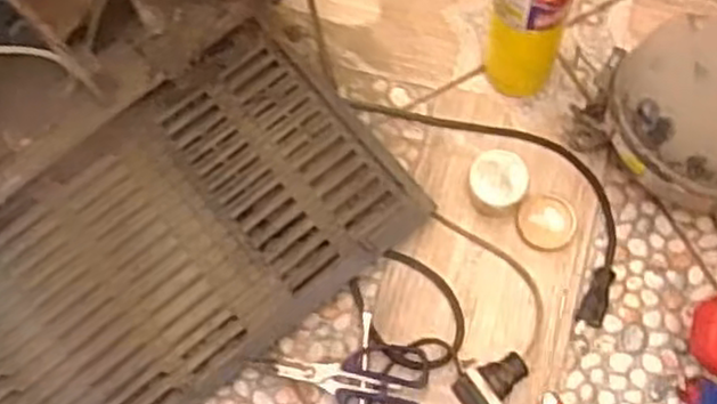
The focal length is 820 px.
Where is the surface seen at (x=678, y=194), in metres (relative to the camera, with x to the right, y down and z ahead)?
(0.292, -0.007, 0.720)

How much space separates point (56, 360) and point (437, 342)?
0.352 meters

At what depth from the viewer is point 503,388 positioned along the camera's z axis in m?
0.729

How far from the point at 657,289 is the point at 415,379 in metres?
0.251

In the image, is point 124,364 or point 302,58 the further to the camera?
point 302,58

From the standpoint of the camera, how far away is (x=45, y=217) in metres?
0.833

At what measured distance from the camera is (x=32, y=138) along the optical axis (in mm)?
769

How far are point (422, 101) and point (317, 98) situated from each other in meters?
0.111

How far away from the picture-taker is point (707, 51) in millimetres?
655

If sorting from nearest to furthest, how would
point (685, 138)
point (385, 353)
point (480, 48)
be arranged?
point (685, 138) → point (385, 353) → point (480, 48)

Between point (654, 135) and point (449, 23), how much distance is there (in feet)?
0.957

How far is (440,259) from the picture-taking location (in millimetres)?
808

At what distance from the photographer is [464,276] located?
0.800 metres

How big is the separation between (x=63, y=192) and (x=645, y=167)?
1.838ft

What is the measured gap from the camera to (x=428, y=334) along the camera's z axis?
775 millimetres

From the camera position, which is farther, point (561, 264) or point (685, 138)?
point (561, 264)

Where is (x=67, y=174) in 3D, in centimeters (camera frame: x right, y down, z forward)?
(-28.2, -2.8, 84.0)

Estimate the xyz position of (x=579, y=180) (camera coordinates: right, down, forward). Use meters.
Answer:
(0.225, -0.021, 0.814)

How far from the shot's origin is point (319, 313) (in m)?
0.799

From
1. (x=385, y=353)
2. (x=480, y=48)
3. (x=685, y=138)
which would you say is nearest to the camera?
(x=685, y=138)

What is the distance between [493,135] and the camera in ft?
2.775

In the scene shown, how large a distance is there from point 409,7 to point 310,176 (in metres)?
0.231
